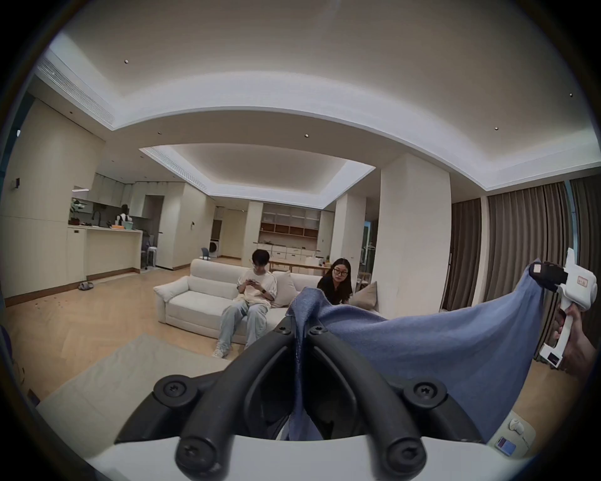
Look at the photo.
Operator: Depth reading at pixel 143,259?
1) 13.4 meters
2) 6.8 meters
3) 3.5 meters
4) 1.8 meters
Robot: 3
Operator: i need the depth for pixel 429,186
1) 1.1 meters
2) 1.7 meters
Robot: 2
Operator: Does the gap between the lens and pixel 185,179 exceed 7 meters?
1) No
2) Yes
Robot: 1
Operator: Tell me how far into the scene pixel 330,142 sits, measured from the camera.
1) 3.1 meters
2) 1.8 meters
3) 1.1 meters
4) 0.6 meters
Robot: 2
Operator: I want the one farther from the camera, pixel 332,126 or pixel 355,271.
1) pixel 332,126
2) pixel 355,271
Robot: 2
